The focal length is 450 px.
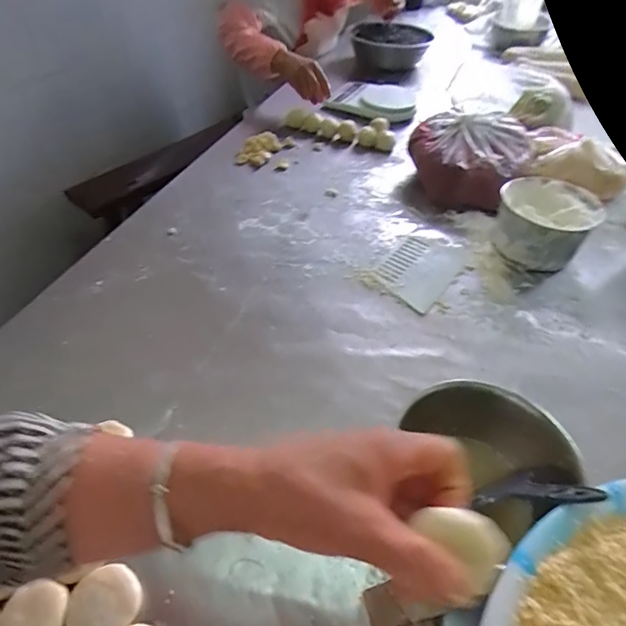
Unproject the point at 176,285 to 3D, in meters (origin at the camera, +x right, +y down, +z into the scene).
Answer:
(-0.207, -0.043, 0.688)

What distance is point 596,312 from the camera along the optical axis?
68.1 cm

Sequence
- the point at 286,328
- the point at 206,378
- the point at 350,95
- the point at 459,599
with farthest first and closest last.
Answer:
1. the point at 350,95
2. the point at 286,328
3. the point at 206,378
4. the point at 459,599

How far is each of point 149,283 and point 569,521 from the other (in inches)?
23.58

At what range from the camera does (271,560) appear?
437mm

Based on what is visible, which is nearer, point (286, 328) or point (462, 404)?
point (462, 404)

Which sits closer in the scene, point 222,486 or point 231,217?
point 222,486

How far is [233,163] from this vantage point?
918 mm

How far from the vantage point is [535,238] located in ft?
2.29

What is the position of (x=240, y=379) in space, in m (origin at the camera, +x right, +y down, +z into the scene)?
(-0.093, 0.085, 0.579)

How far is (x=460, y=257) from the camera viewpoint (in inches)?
29.21

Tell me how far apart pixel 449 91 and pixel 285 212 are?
552 mm

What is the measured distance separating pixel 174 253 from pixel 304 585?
0.52 meters

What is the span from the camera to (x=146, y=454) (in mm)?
273

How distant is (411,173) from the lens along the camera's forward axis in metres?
0.91

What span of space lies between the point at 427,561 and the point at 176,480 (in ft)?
0.47

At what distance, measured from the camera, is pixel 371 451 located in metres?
0.26

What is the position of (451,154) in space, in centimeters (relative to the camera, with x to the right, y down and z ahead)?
(25.1, -28.7, 82.0)

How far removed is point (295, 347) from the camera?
61.4 cm

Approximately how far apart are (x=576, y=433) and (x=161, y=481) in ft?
1.60

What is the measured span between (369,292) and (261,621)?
0.44 meters

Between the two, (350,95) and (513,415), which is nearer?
(513,415)

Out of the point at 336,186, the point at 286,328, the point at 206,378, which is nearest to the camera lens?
the point at 206,378
